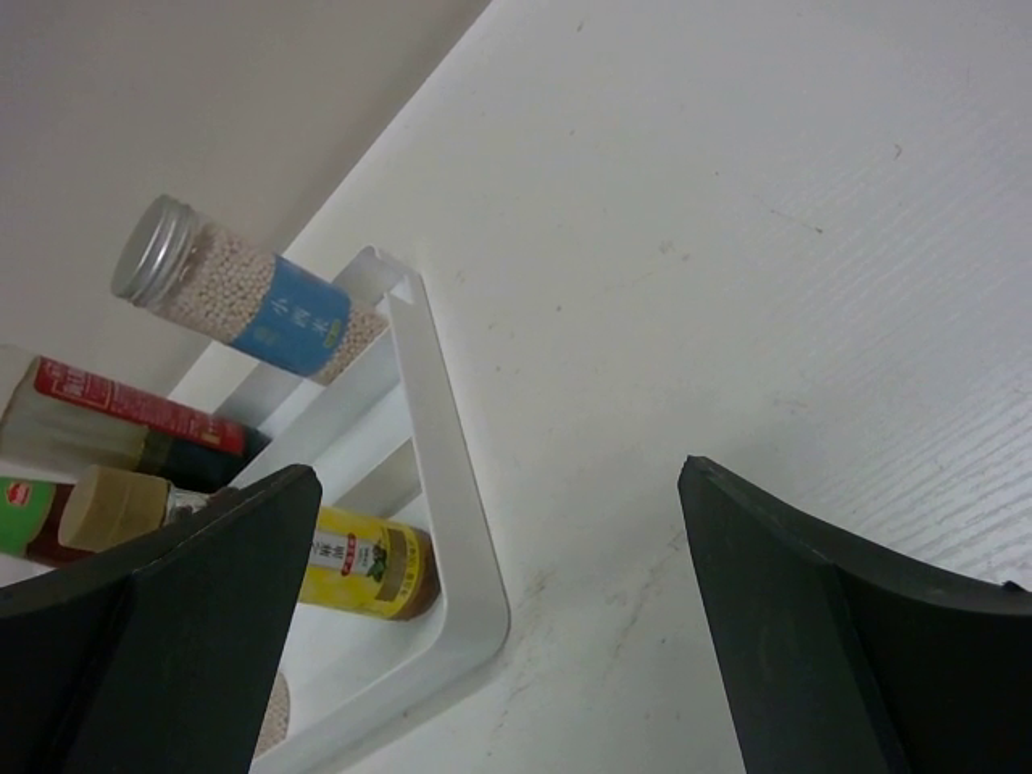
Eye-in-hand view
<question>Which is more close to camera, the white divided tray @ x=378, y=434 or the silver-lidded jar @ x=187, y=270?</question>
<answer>In the comparison between the white divided tray @ x=378, y=434 and the silver-lidded jar @ x=187, y=270, the closer to the camera is the silver-lidded jar.</answer>
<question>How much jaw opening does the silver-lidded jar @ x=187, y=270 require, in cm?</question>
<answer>The width across the silver-lidded jar @ x=187, y=270 works out to 5.4 cm.</answer>
